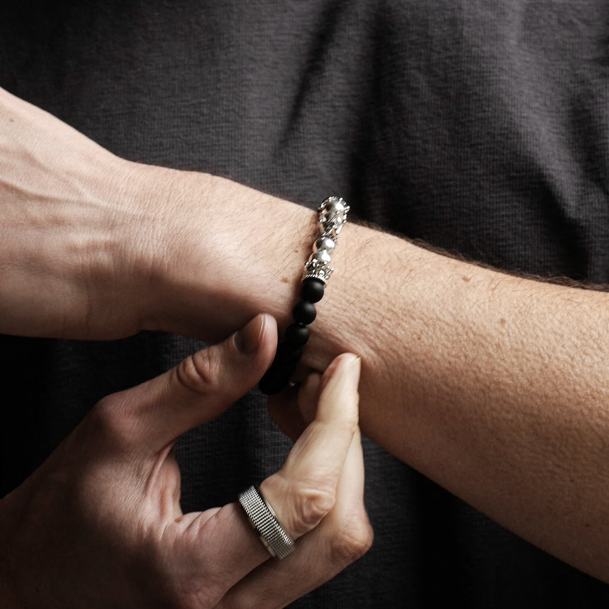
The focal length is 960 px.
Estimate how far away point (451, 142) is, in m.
0.35
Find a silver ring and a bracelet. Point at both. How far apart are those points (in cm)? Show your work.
Silver ring: at (266, 524), depth ≈ 27.6 cm
Bracelet: at (307, 297), depth ≈ 29.9 cm
Offset across the image ≈ 6.6 cm
Depth offset = 29.9 − 27.6 = 2.3 cm
Straight-line distance = √(offset across the image² + depth offset²) = √(6.6² + 2.3²) = 7.0 cm
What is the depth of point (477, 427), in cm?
28.6
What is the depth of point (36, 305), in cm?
31.1
